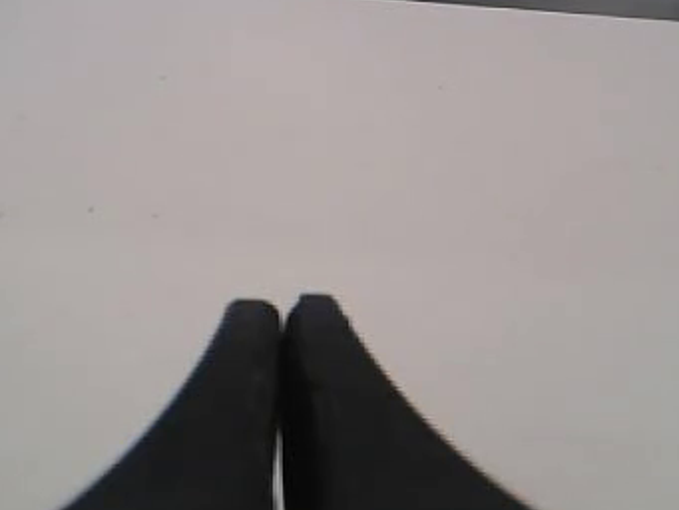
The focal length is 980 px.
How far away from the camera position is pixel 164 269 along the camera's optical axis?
1.399 ft

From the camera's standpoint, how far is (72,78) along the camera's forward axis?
55.1 centimetres

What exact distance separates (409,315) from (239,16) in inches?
11.72

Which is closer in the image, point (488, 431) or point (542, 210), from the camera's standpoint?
point (488, 431)

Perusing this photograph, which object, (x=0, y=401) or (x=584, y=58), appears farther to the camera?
(x=584, y=58)

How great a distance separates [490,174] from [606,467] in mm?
184

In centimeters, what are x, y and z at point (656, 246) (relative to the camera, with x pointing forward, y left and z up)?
(47.3, -14.7, 0.5)

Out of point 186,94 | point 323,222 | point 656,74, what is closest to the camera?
point 323,222

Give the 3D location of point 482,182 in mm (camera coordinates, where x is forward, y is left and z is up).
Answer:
(502, -73, 37)

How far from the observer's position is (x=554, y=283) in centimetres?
44.4

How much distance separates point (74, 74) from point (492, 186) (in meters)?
0.248

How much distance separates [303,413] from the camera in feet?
0.311

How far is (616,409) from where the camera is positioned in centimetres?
38.9

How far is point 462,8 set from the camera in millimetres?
674

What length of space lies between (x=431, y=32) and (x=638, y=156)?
6.69 inches

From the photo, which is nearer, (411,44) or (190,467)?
(190,467)

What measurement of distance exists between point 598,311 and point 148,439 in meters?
0.370

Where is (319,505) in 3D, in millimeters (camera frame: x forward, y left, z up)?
(79, 2, -19)

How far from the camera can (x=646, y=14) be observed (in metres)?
0.886

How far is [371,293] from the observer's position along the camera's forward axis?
428 millimetres

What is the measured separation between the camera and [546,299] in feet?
1.427

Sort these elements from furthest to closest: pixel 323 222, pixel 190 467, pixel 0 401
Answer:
1. pixel 323 222
2. pixel 0 401
3. pixel 190 467

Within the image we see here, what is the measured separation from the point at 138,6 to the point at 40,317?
306mm
